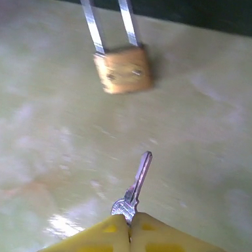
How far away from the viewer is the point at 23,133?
189 millimetres

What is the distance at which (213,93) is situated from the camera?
145mm

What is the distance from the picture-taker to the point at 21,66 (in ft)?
0.67

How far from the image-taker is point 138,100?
0.16 m

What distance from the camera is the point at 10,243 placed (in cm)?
17.1

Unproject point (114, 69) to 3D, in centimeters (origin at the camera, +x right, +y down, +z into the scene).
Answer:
(-0.7, -3.3, 14.9)

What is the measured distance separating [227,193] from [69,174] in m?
0.10

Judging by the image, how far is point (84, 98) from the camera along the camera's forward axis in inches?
6.91

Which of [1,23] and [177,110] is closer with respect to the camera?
[177,110]

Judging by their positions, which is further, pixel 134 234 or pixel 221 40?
pixel 221 40

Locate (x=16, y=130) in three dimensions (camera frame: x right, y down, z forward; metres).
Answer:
(-0.083, 0.003, 0.192)

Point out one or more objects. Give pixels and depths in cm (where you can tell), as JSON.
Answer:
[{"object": "padlock", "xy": [121, 69], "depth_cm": 14.7}, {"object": "key", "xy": [136, 182]}]

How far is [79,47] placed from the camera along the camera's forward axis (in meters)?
0.19

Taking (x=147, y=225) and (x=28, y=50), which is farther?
(x=28, y=50)

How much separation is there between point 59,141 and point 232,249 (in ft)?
0.40

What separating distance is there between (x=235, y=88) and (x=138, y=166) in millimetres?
70

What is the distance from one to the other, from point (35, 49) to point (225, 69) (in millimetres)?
145

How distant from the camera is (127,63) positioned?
14.5 cm
